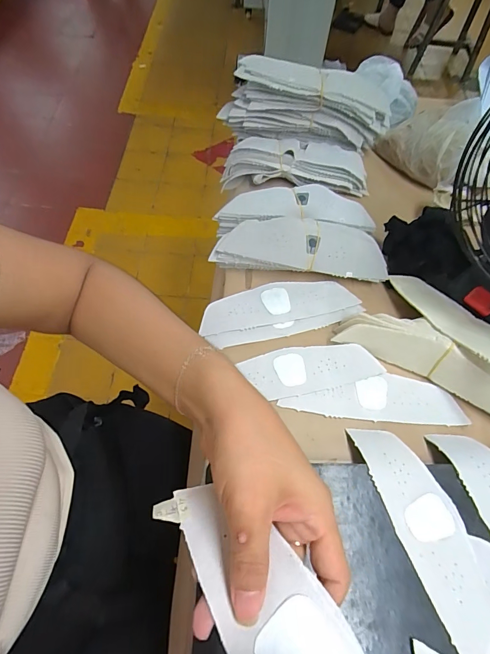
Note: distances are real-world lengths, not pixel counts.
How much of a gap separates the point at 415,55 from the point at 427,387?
7.764 ft

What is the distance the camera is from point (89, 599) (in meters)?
0.351

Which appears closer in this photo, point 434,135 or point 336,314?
point 336,314

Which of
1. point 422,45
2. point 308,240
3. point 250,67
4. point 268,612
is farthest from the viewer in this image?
point 422,45

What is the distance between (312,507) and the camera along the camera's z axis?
19.4 centimetres

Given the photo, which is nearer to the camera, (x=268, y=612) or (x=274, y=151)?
(x=268, y=612)

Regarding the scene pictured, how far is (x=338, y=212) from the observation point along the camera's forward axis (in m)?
0.471

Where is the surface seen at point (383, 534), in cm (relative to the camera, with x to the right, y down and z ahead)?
(12.1, 18.1, 31.5)

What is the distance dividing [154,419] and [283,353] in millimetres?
255

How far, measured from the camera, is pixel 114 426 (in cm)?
50.0

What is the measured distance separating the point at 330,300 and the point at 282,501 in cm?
29.8

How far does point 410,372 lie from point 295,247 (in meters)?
0.197

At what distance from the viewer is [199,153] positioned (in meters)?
1.655

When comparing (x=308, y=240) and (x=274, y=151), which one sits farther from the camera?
(x=274, y=151)

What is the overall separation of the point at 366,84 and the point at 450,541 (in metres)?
0.607

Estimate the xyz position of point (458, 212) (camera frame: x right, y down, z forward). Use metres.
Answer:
(0.206, -0.111, 0.350)

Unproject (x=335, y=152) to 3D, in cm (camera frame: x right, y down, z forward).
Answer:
(13.5, -26.0, 54.0)

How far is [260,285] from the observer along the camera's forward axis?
1.492 feet

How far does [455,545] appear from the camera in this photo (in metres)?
0.308

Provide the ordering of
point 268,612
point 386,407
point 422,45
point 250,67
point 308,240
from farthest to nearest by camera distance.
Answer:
1. point 422,45
2. point 250,67
3. point 308,240
4. point 386,407
5. point 268,612

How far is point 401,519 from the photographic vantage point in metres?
0.320

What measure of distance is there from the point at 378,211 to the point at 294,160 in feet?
0.543

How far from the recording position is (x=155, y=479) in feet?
1.572
